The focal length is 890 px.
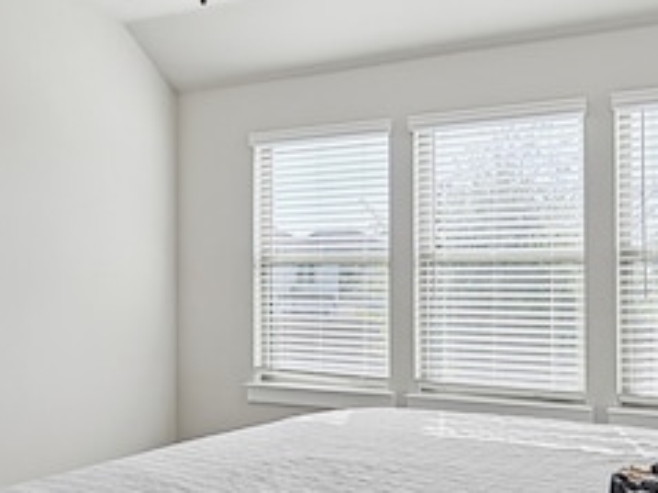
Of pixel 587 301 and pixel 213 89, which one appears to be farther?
pixel 213 89

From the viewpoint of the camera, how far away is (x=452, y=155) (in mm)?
4699

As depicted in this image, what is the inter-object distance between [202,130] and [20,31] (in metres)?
1.30

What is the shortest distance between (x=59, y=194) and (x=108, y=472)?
266 cm

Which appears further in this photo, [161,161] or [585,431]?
[161,161]

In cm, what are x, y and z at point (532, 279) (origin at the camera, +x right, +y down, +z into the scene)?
(101, 17, 447)

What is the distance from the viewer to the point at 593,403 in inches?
167

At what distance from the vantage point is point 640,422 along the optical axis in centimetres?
413

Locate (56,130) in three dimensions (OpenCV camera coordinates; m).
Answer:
(-1.39, -0.58, 4.52)

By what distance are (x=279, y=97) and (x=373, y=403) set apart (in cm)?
180

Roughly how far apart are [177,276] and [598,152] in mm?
2521

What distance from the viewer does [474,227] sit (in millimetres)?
4627

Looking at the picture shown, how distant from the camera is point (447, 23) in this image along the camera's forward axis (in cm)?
447

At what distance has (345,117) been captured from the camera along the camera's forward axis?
16.2 ft

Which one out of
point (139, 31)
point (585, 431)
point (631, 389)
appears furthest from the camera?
point (139, 31)

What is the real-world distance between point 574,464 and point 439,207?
2.57 meters

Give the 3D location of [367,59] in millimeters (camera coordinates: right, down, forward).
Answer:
(199, -992, 4843)

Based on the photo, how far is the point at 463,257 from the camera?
4.65 meters

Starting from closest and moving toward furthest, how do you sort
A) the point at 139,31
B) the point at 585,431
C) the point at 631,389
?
the point at 585,431 < the point at 631,389 < the point at 139,31

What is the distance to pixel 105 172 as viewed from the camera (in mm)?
4834

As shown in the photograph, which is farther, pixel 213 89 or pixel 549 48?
pixel 213 89

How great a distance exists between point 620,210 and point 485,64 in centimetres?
100

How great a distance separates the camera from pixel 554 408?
4329 millimetres
